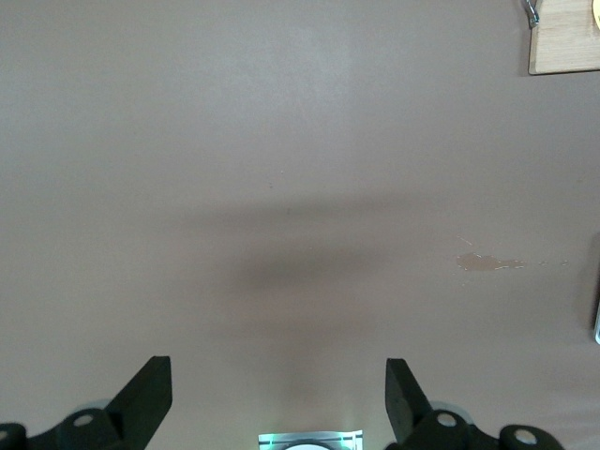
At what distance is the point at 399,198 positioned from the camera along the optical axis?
0.552m

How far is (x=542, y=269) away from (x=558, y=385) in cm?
23.1

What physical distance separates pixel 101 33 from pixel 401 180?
1.529 ft

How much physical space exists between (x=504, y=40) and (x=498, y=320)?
431mm

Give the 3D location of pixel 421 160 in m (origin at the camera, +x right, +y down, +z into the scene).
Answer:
(0.176, -0.101, 0.538)

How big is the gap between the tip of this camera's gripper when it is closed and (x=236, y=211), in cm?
41.0

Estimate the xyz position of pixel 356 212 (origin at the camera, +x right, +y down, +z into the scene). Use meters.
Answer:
(0.082, -0.026, 0.557)

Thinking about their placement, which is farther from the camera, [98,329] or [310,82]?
[98,329]

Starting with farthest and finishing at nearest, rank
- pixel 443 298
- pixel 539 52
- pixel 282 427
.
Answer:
pixel 282 427, pixel 443 298, pixel 539 52

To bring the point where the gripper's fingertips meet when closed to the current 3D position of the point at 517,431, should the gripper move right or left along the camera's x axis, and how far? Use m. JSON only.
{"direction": "right", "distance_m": 0.068}

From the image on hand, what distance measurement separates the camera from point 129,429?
0.379 feet

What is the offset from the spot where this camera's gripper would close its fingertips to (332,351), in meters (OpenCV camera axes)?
(0.060, 0.146, 0.455)

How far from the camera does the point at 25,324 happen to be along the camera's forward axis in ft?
1.971

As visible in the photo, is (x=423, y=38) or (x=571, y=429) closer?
(x=423, y=38)

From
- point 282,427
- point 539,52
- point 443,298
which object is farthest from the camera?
point 282,427

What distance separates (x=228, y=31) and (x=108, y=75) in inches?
7.04

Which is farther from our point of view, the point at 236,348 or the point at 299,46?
the point at 236,348

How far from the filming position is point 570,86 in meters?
0.511

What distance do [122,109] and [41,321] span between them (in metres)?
0.379

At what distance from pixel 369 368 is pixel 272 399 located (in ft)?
0.597

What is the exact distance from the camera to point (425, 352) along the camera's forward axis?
24.49 inches

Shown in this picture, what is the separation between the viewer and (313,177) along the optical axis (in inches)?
21.35

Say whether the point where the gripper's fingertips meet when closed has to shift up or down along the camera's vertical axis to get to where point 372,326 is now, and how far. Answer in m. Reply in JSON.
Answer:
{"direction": "down", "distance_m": 0.101}

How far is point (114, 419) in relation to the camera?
4.38 inches

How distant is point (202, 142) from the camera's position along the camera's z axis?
1.730ft

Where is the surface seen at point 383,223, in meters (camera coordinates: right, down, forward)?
(0.125, -0.008, 0.562)

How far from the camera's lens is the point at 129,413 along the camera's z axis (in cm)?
11.5
